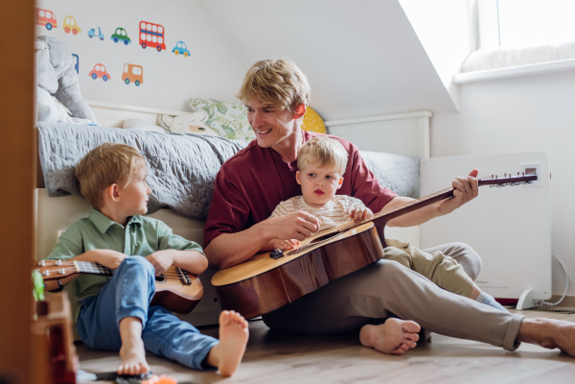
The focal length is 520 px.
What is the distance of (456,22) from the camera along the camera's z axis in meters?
2.80

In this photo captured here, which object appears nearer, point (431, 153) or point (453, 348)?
point (453, 348)

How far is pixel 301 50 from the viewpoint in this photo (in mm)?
2975

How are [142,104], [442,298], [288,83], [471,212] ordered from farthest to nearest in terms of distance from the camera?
[142,104] → [471,212] → [288,83] → [442,298]

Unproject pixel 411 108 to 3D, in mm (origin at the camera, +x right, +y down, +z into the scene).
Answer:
(700, -473, 2922)

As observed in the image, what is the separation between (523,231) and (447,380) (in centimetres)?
140

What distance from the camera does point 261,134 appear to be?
1.56 m

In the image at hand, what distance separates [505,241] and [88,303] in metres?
1.74

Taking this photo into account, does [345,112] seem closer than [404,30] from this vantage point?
No

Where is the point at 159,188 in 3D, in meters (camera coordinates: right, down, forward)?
(-0.37, -0.01, 1.49)

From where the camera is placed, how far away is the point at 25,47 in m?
0.39

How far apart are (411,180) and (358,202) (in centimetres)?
100

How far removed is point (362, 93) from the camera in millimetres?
3014

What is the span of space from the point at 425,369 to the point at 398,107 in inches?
82.0

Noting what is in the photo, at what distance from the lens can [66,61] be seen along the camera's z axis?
7.43 feet

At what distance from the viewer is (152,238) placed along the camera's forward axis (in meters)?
1.41

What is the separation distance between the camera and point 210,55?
3.12 metres

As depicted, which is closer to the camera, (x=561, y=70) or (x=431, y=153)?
(x=561, y=70)

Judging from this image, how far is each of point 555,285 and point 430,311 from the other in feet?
4.82

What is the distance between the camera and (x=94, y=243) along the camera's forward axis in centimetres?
128

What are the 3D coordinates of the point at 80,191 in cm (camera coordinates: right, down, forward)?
(-54, 0, 134)

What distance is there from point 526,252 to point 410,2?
4.19ft

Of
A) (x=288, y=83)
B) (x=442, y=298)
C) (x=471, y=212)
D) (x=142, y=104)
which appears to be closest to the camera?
(x=442, y=298)
